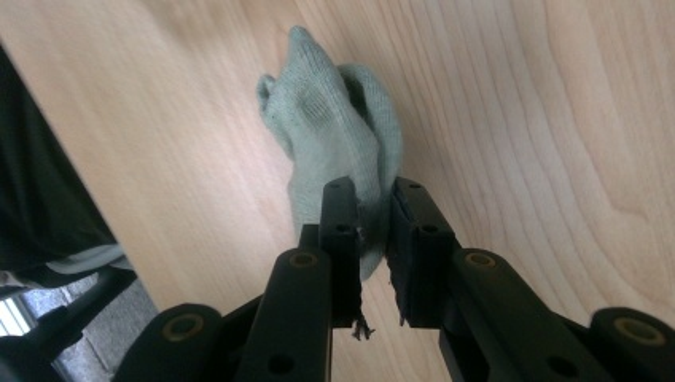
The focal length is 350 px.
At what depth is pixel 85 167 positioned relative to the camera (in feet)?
0.59

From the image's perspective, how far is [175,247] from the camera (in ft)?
0.61

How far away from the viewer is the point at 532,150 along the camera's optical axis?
0.552 ft

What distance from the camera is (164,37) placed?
16.4cm

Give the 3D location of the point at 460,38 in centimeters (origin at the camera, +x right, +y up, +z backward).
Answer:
(5.8, 7.1, -15.9)

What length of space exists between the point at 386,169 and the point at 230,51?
109 millimetres

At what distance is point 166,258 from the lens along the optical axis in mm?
188

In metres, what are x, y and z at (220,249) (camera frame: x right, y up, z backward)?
(-0.062, -0.031, -0.186)

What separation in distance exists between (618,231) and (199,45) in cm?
22.8

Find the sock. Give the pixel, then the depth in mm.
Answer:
(335, 136), 98 mm

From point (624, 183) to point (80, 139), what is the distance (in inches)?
10.85

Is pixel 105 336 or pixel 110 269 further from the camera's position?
pixel 105 336

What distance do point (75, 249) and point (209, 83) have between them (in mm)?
212

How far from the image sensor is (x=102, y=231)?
26.6 centimetres

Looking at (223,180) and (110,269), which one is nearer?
(223,180)

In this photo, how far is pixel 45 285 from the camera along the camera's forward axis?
1.062 feet

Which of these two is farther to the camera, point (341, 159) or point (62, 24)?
point (62, 24)

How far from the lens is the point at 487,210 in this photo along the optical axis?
0.18 m
